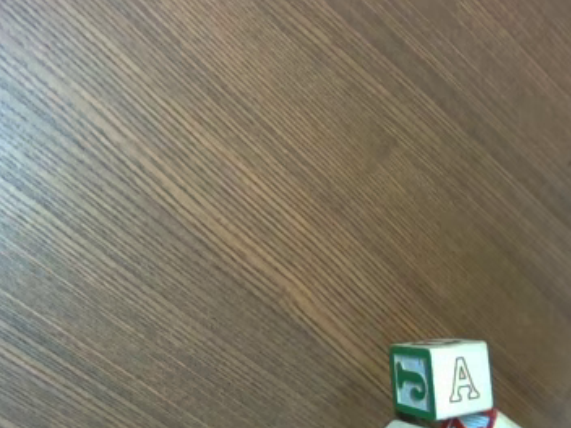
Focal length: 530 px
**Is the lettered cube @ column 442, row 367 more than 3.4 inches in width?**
No

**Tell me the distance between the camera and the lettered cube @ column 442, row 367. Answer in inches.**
8.5

